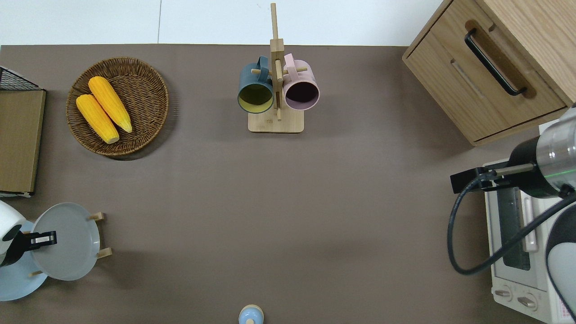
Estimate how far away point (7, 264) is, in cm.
56.7
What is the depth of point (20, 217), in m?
0.531
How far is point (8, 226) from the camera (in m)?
0.518
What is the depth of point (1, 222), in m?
0.517
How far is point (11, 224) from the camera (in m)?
0.521
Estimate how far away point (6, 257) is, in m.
0.546
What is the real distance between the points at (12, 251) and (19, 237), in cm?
2.9
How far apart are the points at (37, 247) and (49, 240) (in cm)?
4.2
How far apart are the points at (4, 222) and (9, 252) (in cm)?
7.0
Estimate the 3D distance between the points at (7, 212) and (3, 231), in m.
0.031
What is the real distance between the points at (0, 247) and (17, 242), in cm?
5.8
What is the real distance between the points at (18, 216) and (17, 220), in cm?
0.8
